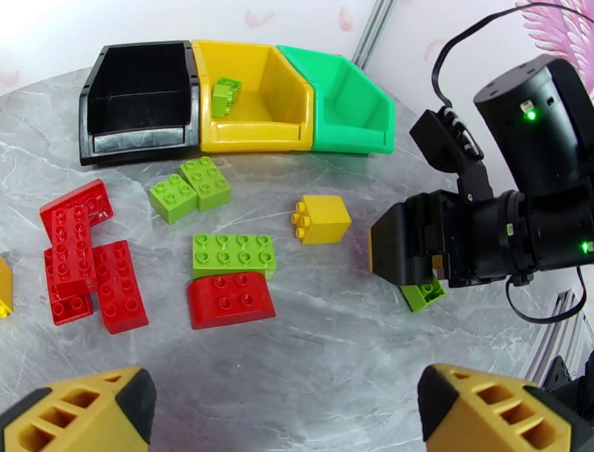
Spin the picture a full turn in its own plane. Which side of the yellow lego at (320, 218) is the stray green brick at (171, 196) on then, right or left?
Left
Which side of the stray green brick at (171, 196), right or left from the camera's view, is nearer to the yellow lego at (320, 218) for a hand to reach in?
Right
